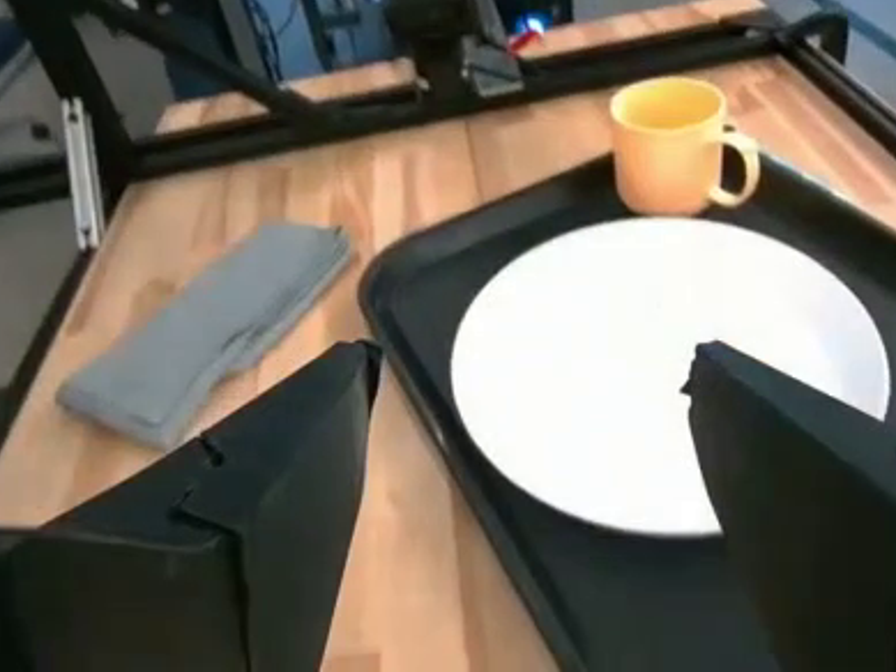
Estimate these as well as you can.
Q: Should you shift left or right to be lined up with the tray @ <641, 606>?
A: Right.
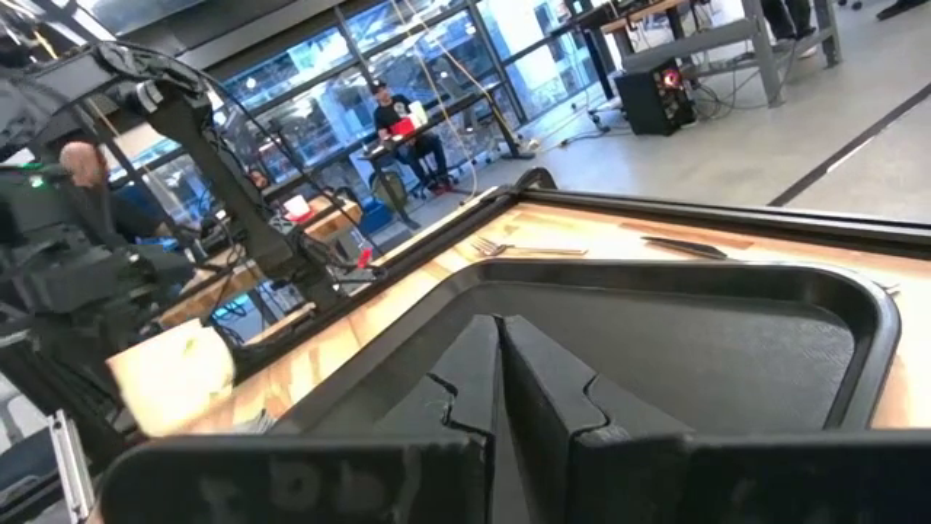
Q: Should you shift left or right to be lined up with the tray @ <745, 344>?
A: Right.
